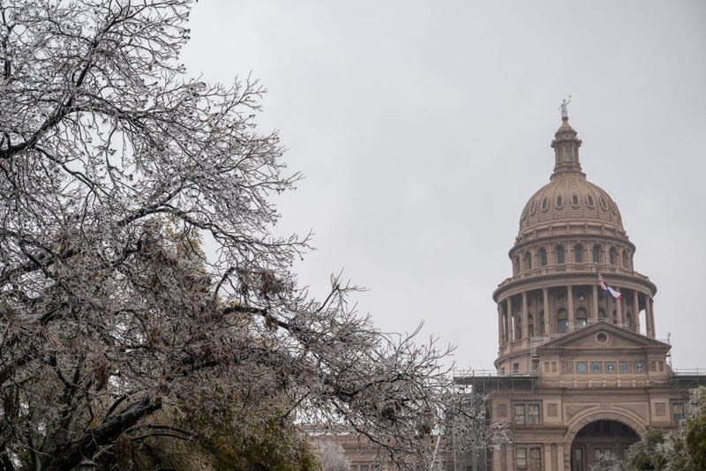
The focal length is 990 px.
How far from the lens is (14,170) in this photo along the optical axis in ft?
35.5

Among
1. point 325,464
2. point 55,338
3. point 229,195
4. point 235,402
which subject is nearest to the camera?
point 55,338

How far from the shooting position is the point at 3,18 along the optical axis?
10.4 metres

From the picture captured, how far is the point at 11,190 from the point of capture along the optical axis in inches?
402

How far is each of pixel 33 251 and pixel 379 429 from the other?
4768 millimetres

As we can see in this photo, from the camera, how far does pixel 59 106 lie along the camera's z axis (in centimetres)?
1026

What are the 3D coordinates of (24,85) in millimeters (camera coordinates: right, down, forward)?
(-3508, -1605, 10562)

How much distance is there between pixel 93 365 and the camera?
37.9ft

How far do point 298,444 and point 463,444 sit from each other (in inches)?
507

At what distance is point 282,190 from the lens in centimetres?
1202

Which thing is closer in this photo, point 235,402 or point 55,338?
point 55,338

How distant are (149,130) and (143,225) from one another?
1093 millimetres

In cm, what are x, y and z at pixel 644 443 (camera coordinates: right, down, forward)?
(1939, 1382, 6581)

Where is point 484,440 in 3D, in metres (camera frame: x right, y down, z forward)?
(1.74, 2.72, 13.11)

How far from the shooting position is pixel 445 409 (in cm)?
1258

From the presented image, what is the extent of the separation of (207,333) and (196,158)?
203 cm

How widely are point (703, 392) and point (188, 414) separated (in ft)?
98.5

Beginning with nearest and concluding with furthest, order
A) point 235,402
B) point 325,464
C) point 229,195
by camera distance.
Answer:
point 229,195 < point 235,402 < point 325,464

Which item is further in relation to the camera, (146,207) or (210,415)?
(210,415)

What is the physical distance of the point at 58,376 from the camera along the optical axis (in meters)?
12.8

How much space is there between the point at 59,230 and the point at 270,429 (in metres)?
11.9

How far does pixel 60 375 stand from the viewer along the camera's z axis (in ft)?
41.1

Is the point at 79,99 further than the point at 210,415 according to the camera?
No
